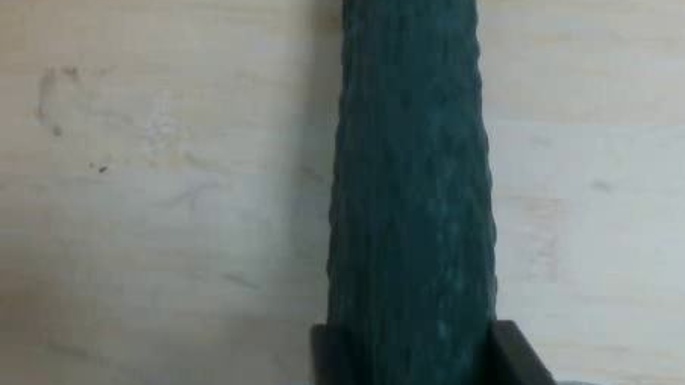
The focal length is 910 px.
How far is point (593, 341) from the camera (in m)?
0.251
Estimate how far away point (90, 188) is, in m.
0.261
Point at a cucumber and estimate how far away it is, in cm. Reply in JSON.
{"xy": [412, 229], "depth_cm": 18.7}
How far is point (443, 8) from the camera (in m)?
0.209
